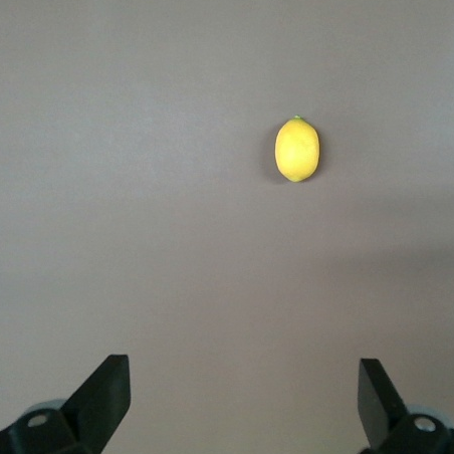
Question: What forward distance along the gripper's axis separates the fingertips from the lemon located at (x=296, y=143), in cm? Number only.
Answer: 37.6

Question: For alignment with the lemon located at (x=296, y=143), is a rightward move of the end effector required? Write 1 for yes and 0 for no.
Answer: 1

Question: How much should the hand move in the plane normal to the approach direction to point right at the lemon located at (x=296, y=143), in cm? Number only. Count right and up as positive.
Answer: (4.7, 14.8)

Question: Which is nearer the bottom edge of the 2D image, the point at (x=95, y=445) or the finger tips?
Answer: the point at (x=95, y=445)

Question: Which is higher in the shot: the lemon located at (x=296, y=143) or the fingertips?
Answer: the lemon located at (x=296, y=143)

